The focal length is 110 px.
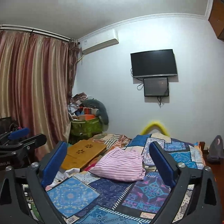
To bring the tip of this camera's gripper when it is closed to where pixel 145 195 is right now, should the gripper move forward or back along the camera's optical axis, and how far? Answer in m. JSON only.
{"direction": "forward", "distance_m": 0.206}

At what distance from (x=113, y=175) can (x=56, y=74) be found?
196.2 centimetres

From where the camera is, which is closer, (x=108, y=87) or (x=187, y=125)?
(x=187, y=125)

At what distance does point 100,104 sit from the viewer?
1.960 m

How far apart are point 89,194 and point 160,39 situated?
2098mm

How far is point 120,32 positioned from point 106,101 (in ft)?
4.782

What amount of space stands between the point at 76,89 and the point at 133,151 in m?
2.106

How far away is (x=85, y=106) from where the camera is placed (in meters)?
2.028

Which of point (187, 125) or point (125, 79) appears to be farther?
point (125, 79)

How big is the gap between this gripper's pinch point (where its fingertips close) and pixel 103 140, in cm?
115.9

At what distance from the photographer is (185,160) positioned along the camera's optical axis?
0.530m

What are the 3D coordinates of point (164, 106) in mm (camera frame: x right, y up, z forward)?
(829, 100, 1552)

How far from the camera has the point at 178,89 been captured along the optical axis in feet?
4.586

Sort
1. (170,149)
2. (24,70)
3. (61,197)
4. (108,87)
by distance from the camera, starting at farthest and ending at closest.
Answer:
(108,87) → (24,70) → (170,149) → (61,197)

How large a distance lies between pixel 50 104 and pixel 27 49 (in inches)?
45.40

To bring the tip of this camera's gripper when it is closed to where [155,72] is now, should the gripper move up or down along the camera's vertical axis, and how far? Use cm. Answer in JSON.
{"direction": "up", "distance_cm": 64.4}

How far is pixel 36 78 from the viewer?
4.586 feet

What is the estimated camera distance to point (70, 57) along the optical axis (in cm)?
201.5

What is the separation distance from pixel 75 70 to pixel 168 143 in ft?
7.558

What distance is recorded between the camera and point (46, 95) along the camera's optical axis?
1.609 meters

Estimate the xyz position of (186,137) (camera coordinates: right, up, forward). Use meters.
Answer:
(1.235, -0.414, 1.413)

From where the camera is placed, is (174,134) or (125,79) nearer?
(174,134)

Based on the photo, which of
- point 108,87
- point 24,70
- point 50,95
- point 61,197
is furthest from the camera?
point 108,87

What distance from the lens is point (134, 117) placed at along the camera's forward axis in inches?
71.98

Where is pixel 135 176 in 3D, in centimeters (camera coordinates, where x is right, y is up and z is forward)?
(12.4, -31.9, 45.6)

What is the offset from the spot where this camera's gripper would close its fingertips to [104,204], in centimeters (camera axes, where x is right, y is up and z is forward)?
(-2.1, -32.4, 17.0)

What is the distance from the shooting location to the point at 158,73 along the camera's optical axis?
1.447 m
